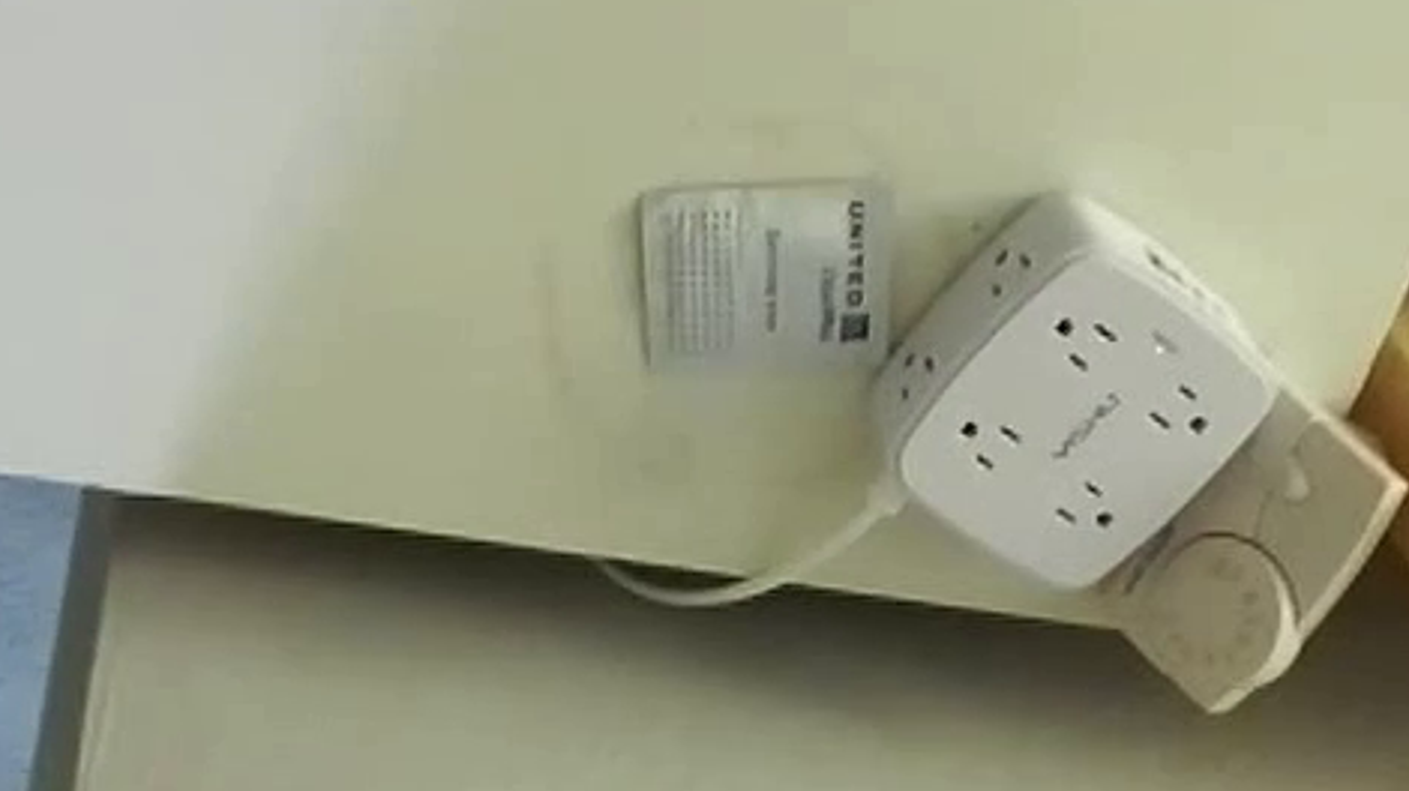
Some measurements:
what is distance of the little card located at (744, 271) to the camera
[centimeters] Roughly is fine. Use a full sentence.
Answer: The camera sees the little card located at (744, 271) at a depth of 70 centimeters.
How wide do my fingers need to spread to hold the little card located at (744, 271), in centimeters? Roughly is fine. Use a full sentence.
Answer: The width of the little card located at (744, 271) is 8 centimeters.
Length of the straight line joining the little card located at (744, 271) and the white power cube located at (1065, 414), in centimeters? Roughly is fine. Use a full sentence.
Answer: As the crow flies, the little card located at (744, 271) to the white power cube located at (1065, 414) is 11 centimeters.
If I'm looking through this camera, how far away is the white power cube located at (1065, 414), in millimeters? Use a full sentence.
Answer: The camera sees the white power cube located at (1065, 414) at a depth of 714 millimeters.
